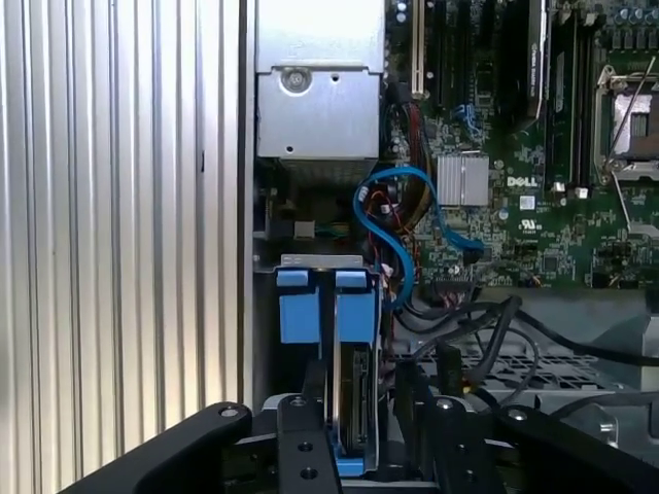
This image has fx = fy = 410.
| estimated depth of the disk at pixel 350,404 | 0.228 meters |
| the point at 77,398 vs the point at 523,115 closest | The point at 523,115 |
| real distance the point at 85,323 to the disk at pixel 350,404 | 0.280 meters |
| the point at 522,153 depth estimate | 0.352 meters |
| closer to viewer the point at 388,171 vs the point at 278,15 | The point at 278,15 |
| the point at 339,300 ↔ the point at 388,171 distance | 0.082 meters |
| closer one (the point at 85,323, the point at 339,300) | The point at 339,300 |
| distance the point at 77,398 to the point at 522,153 | 0.463 meters |
